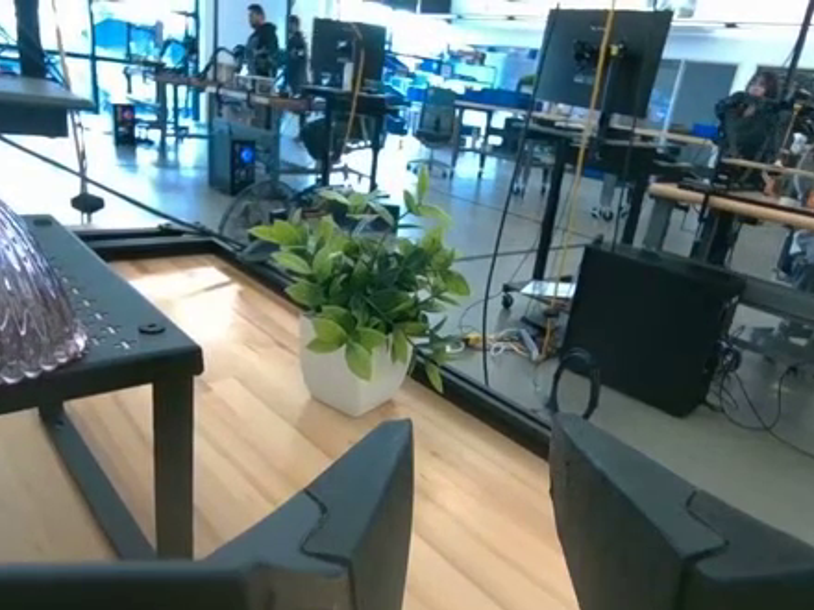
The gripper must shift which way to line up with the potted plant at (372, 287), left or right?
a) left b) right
a)
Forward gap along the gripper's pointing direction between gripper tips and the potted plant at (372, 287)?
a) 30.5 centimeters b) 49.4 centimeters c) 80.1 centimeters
a)
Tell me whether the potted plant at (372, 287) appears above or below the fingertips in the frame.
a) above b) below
a)
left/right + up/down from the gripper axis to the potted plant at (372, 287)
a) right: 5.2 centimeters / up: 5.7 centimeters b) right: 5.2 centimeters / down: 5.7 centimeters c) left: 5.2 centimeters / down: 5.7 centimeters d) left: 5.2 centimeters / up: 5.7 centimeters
c)
